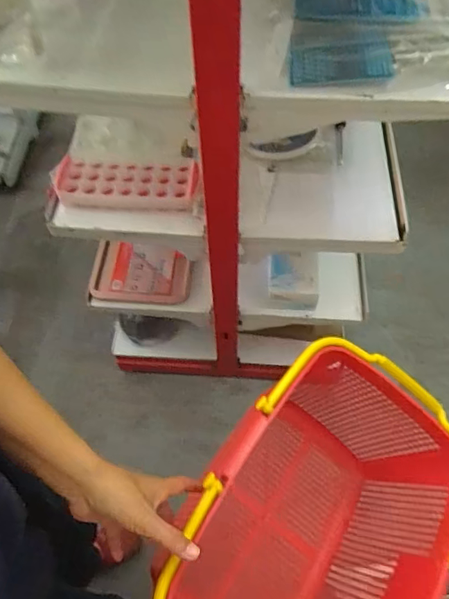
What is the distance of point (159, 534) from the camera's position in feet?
1.402

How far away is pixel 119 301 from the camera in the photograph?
1.191 meters

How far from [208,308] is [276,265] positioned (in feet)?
0.661

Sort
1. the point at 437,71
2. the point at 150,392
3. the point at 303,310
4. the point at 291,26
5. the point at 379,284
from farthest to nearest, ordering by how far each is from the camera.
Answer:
the point at 379,284 > the point at 150,392 > the point at 303,310 > the point at 291,26 > the point at 437,71

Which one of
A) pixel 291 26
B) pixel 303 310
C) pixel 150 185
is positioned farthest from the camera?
pixel 303 310

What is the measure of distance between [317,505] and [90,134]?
849 mm

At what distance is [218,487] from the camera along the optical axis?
1.617 ft

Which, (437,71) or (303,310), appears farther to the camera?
(303,310)

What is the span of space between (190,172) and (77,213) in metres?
0.239

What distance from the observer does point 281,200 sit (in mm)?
995

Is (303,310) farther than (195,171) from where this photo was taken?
Yes

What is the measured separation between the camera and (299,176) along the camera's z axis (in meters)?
1.009

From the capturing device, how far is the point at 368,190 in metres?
0.971

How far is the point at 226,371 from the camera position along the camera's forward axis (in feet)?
4.825

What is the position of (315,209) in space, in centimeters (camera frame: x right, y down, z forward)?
(19.4, -19.3, 99.2)

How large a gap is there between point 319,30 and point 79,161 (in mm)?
515

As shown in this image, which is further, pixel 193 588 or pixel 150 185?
pixel 150 185

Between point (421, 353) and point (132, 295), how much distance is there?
3.325 ft

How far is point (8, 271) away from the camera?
1.826 m

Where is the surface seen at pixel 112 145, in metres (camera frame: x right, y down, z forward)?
(-0.242, -0.332, 1.005)

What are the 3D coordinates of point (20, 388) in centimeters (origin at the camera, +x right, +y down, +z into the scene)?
(-19.2, 8.4, 43.8)

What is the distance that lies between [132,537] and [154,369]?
0.501 m

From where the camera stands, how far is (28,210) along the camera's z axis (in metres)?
1.947
